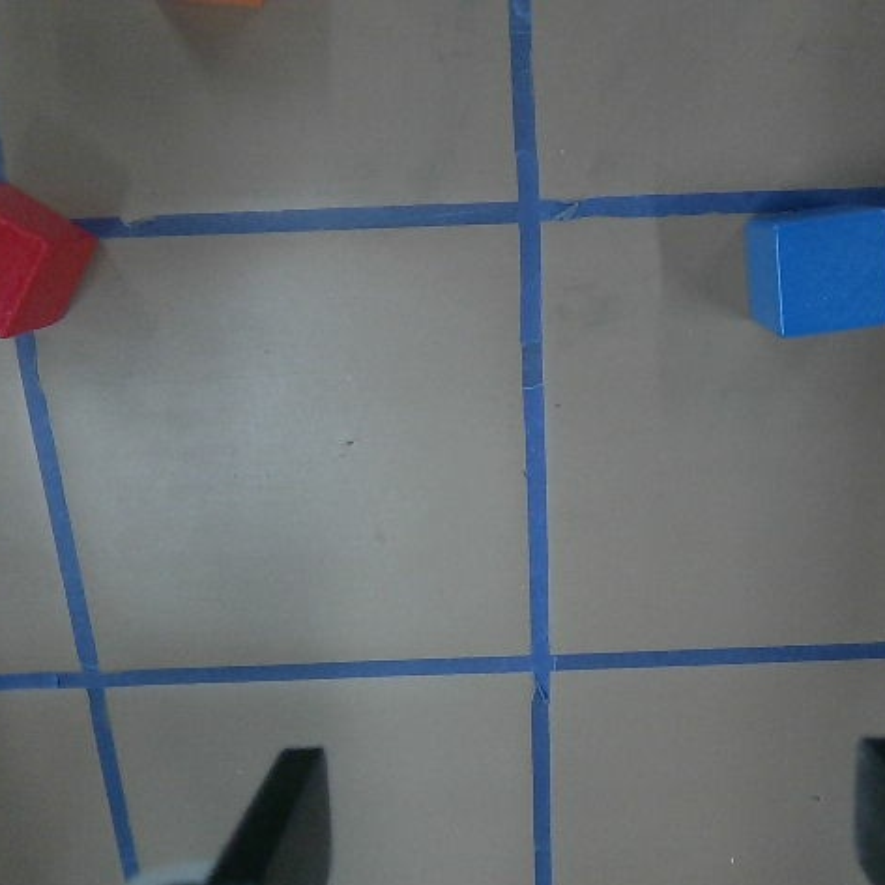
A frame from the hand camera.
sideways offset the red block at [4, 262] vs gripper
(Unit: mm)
231 mm to the left
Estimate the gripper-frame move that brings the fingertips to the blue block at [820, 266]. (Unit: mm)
114 mm to the right, 116 mm up, 218 mm forward
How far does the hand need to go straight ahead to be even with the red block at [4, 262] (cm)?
21.7 cm
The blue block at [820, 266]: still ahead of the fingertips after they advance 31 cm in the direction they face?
No
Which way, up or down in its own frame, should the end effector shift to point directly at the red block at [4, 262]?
Up
